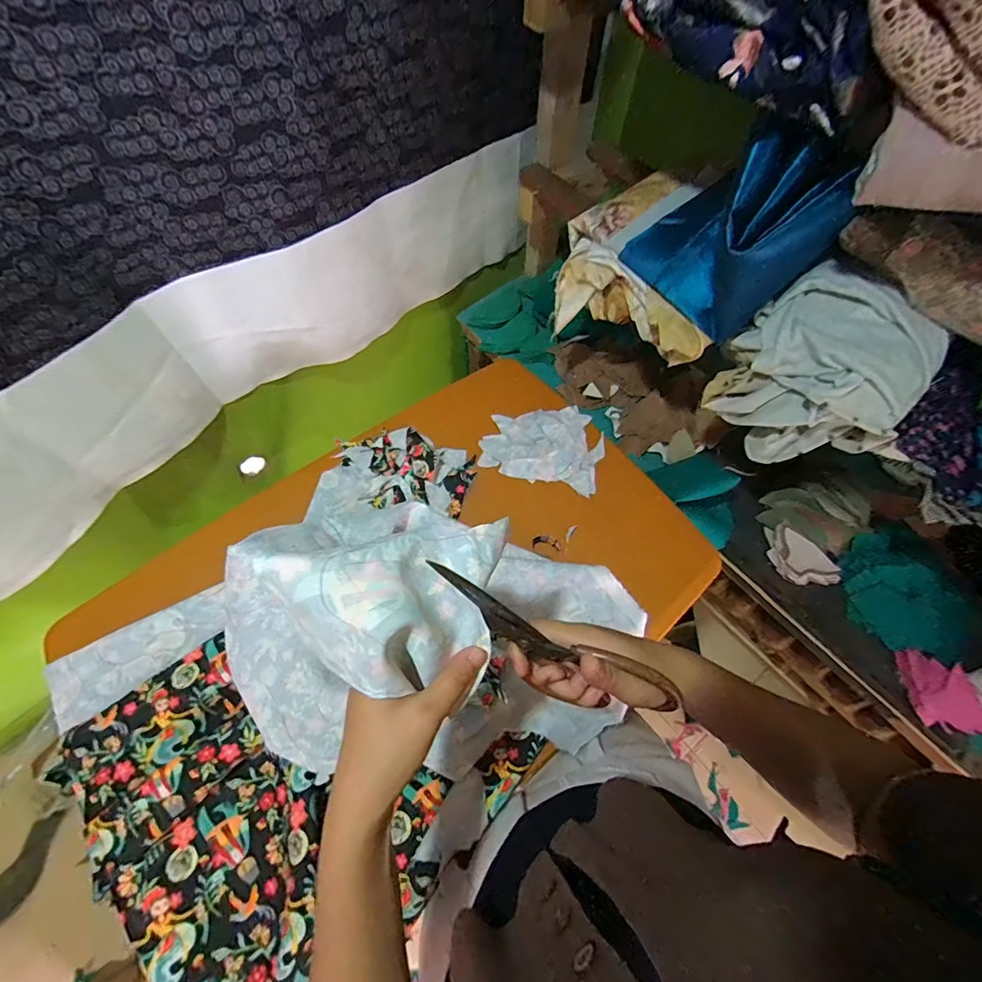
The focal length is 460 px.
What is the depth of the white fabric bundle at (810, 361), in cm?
53.7
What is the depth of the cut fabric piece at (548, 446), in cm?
69.1
